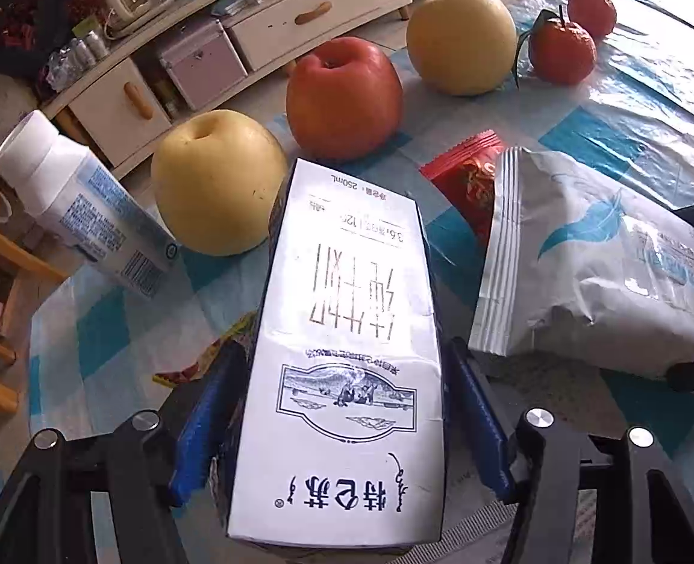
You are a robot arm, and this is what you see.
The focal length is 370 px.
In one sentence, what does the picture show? The picture shows a gripper at a white drink carton on a table with fruit, packets and a white bottle.
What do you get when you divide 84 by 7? Dividing 84 by 7 gives 12.
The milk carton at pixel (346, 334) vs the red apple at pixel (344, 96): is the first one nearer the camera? Yes.
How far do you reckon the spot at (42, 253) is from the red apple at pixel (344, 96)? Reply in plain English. Between the spot at (42, 253) and the red apple at pixel (344, 96), the distance is 156.7 cm.
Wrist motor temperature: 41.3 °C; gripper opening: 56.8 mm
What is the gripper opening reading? 56.8 mm
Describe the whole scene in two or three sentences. A dark gripper with blue pads is around a white carton with Chinese writing, above a table with a blue and white cloth. Around it are several pieces of fruit, a white bottle, a small red packet and a white packet with a blue design. Behind the table is a low cabinet with pale drawers and a pinkish case on its shelf.
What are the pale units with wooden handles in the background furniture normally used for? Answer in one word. Storage
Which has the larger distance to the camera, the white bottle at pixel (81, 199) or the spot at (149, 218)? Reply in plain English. Seen from the camera, of the white bottle at pixel (81, 199) and the spot at (149, 218) the further one is the spot at (149, 218).
